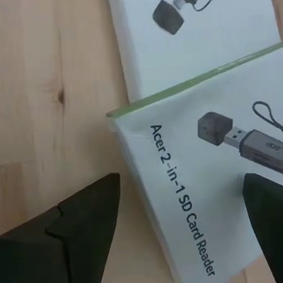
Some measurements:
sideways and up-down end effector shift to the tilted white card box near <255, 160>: 29 millimetres right, 9 millimetres up.
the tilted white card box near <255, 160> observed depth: 109 millimetres.
